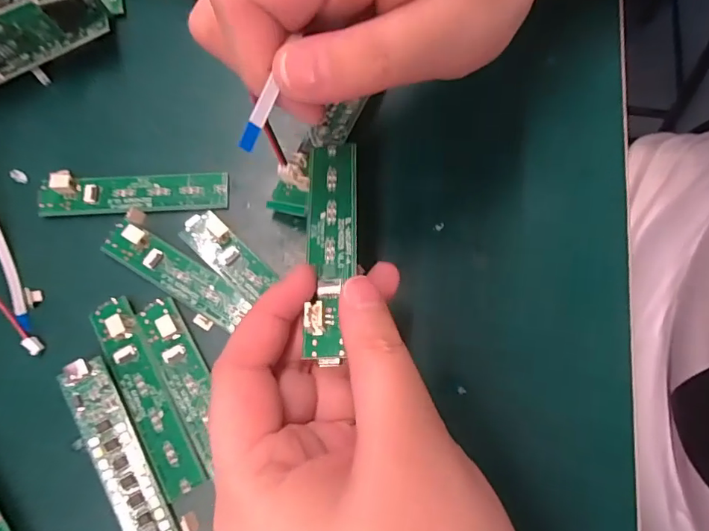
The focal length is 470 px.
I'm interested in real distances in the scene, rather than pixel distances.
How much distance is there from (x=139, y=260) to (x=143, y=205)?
0.026 metres

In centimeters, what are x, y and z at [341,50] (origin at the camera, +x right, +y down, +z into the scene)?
(-0.3, -5.7, 12.4)

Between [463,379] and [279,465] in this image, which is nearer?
[279,465]

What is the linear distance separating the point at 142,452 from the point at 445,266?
5.84 inches

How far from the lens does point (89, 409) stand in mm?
185

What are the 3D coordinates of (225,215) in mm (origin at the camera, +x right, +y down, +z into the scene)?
(-58, -22, 213)

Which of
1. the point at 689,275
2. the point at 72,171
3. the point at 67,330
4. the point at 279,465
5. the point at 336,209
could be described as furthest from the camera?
the point at 689,275

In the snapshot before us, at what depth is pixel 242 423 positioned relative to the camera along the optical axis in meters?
0.123

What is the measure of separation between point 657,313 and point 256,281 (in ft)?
0.817

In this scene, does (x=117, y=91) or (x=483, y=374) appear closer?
(x=483, y=374)

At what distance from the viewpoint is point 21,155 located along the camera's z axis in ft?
0.726

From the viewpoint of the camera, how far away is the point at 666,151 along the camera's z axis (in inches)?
13.98

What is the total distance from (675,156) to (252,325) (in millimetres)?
355

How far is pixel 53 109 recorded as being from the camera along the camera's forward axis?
23.1 cm

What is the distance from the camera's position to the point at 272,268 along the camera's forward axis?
0.679 feet

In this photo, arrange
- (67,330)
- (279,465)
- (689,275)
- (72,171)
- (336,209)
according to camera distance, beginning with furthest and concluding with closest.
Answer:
(689,275)
(72,171)
(67,330)
(336,209)
(279,465)

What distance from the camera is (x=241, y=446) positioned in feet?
0.389

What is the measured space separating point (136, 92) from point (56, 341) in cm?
12.8

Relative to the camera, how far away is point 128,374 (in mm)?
193

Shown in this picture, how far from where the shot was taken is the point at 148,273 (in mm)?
204

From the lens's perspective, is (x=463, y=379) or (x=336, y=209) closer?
(x=336, y=209)

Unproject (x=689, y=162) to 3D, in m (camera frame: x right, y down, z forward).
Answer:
(0.242, -0.074, 0.340)
